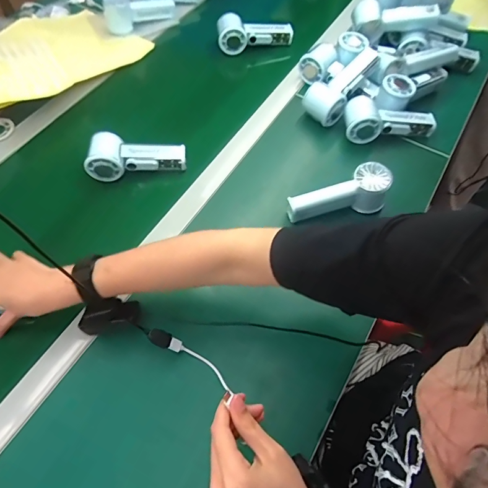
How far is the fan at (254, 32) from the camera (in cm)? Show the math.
Endpoints: (217, 32), (293, 32)
Physical span: about 15.5 cm
Span in pixels = 293 - 217 = 76 px
Focal length: about 370 px
Distance = focal length * physical span / span in pixels = 370 * 15.5 / 76 = 75.5 cm
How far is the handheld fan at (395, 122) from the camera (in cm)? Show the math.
Endpoints: (345, 126), (433, 116)
Physical span: about 15.0 cm
Span in pixels = sqrt((433 - 345)^2 + (126 - 116)^2) = 89 px
Distance = focal length * physical span / span in pixels = 370 * 15.0 / 89 = 62.4 cm
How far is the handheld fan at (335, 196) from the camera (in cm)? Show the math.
Endpoints: (290, 222), (393, 175)
Physical span: about 16.5 cm
Span in pixels = sqrt((393 - 290)^2 + (222 - 175)^2) = 113 px
Distance = focal length * physical span / span in pixels = 370 * 16.5 / 113 = 54.0 cm
